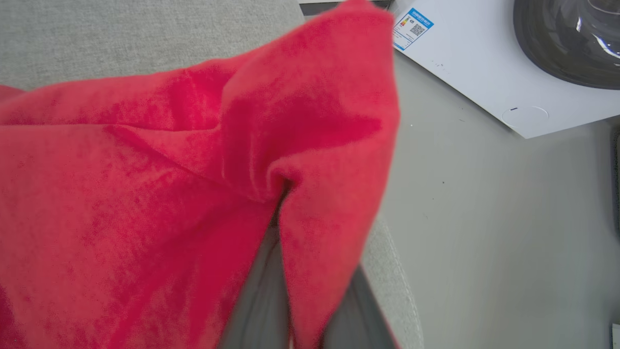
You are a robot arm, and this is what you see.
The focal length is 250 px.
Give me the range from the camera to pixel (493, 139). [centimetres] 87.6 cm
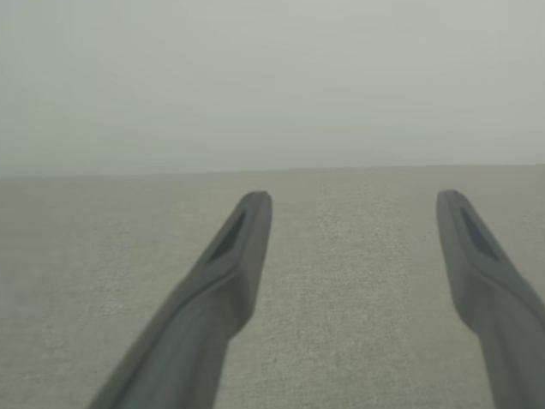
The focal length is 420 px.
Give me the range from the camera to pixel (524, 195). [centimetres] 39.7 cm
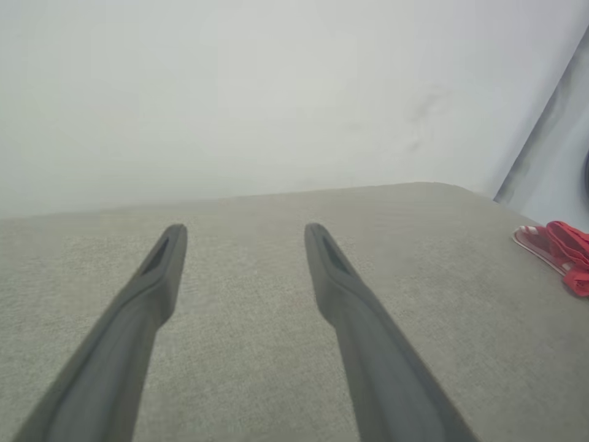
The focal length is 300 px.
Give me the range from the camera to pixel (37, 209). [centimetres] 44.3 cm
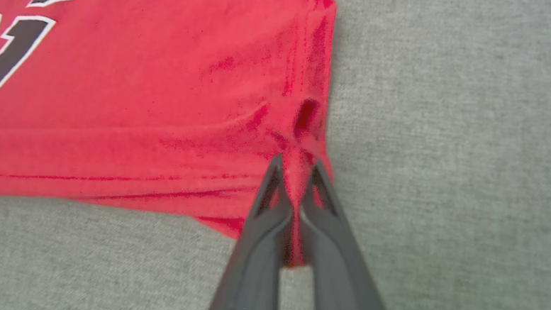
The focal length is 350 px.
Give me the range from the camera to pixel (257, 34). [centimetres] 15.6 cm
